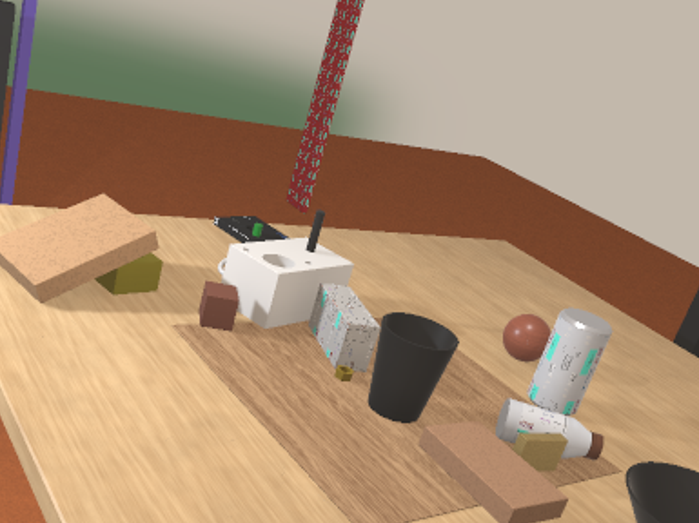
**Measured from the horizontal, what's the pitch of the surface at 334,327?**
90°.

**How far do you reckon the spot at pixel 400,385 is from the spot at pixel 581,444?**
21.3 cm.

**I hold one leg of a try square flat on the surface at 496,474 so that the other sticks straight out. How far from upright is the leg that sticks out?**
0°.

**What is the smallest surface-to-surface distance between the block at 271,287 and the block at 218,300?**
2.2 cm.

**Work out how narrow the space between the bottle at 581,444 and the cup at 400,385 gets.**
8.2 cm.

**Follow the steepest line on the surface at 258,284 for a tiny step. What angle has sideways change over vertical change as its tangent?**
0°.

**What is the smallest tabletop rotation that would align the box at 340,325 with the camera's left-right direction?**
71°.

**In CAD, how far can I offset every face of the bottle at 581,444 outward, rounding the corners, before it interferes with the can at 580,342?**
8.0 cm.

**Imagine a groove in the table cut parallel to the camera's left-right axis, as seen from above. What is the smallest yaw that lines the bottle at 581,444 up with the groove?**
7°.

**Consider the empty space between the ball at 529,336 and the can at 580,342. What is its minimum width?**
5.6 cm.

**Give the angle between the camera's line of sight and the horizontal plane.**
18°.

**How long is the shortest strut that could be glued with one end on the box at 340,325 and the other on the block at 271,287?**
1.2 cm.

